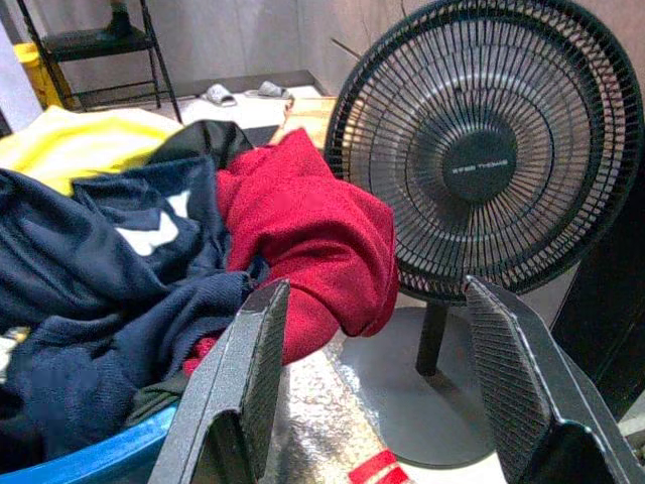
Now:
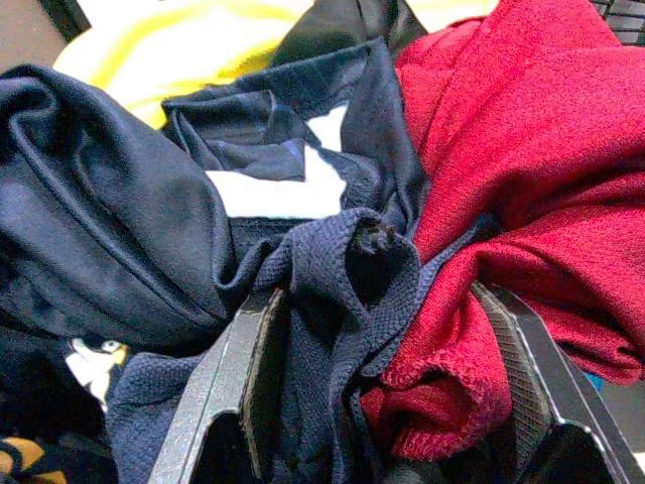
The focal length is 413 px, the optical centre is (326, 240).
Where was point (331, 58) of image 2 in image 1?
[184, 163]
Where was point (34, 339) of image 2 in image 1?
out of view
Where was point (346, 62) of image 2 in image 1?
[193, 165]
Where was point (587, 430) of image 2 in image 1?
on the gripper
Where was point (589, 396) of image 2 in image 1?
on the gripper
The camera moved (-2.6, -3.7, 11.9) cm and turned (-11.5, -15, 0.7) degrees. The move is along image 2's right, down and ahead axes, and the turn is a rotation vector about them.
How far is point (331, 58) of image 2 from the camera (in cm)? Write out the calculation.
Match in image 1: (184, 163)
Lens distortion: small
Without the rotation = (184, 163) rotated by (11.5, 15, -0.7) degrees = (292, 80)
Disparity in x = 292 - 331 = -39 px
Pixels from centre = 292 - 326 = -34 px
Depth = (focal length × move right - pixels from centre × move ahead) / disparity = (413 × (-2.6) - (-34) × 11.9) / (-39) = (-1073.8 - (-404.6)) / (-39) = -669.2 / (-39) = 17.2 cm
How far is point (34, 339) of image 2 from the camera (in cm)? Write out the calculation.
Match in image 1: out of view, so can't triangulate
Estimated depth ≈ 14.0 cm
